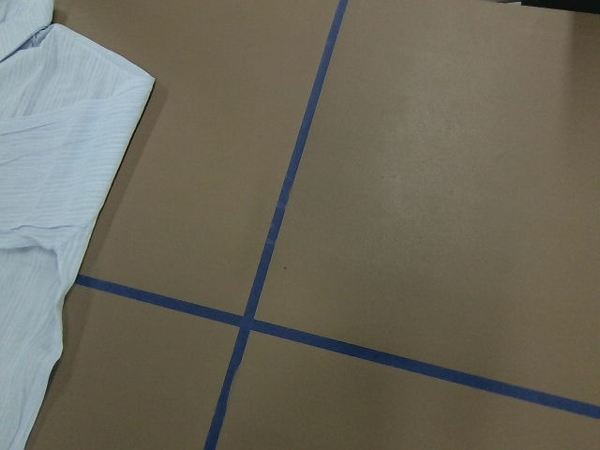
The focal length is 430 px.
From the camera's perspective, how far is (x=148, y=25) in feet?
1.70

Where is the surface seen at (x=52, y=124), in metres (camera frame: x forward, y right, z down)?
(0.485, -0.278, -0.111)

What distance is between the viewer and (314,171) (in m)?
0.43

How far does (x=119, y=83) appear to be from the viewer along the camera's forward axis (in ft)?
1.62

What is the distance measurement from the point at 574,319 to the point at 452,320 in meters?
0.10

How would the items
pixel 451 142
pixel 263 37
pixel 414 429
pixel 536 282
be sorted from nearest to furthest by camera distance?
1. pixel 414 429
2. pixel 536 282
3. pixel 451 142
4. pixel 263 37

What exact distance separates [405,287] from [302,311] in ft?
0.31

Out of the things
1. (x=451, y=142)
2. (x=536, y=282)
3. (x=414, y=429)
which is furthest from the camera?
(x=451, y=142)

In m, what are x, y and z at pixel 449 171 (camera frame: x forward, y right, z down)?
(0.422, 0.144, -0.051)

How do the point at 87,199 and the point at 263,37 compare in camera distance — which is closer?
the point at 87,199

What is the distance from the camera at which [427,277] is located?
0.39 m

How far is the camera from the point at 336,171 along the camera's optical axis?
433mm

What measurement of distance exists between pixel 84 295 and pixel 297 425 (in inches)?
9.18

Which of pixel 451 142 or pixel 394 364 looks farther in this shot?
pixel 451 142

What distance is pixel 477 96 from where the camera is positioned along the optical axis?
17.55 inches

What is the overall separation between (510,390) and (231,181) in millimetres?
314

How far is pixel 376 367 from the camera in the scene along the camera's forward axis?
1.215 feet

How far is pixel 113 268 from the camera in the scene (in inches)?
16.61

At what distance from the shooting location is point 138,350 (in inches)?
15.48

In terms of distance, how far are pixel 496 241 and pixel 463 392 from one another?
136mm

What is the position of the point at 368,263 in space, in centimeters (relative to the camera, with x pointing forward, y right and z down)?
(40.0, 6.2, 3.7)

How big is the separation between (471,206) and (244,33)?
0.32m

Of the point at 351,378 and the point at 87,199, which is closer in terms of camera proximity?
the point at 351,378
